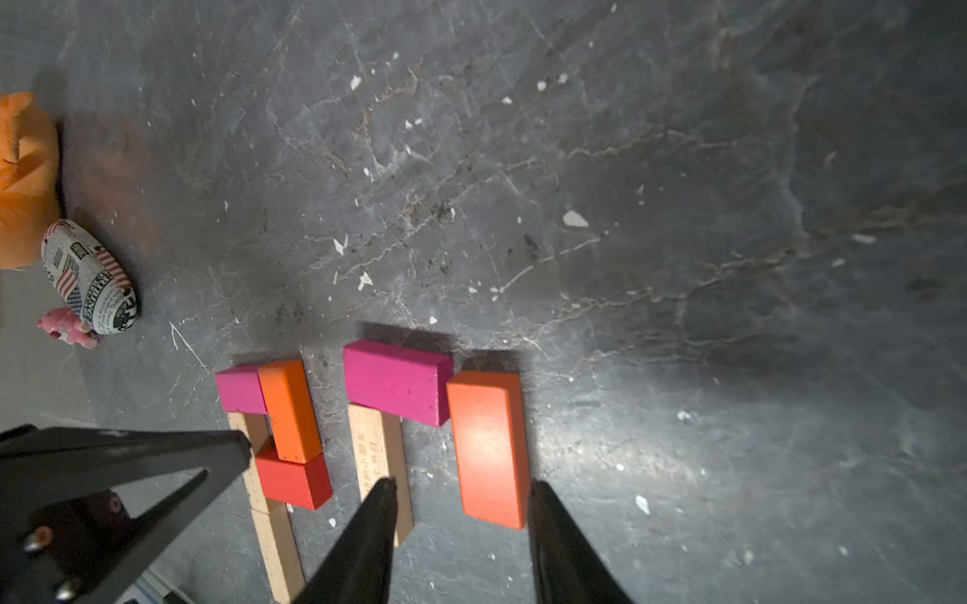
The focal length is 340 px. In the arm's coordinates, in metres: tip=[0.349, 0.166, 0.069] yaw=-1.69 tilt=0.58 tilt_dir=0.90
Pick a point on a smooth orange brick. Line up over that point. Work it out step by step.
Smooth orange brick: at (489, 450)
Spot straight below the gripper: (538, 403)
Error right in the picture ≈ -0.017 m
Error up in the picture ≈ -0.018 m
Picture right, in the arm's axes = (cos(yaw), sin(yaw)) = (cos(-1.69), sin(-1.69)) = (-0.119, -0.993)
Picture up, in the arm's axes = (-sin(yaw), cos(yaw)) = (0.993, -0.119)
Move = error right * picture right + error up * picture up = -0.017 * (-0.119, -0.993) + (-0.018) * (0.993, -0.119) = (-0.016, 0.019) m
Target = tip + move = (0.349, 0.166) + (-0.016, 0.019) = (0.333, 0.185) m
Distance to move = sqrt((-0.016)^2 + 0.019^2) = 0.025 m
Already lined up (within 0.02 m)? 0.025 >= 0.02, so no
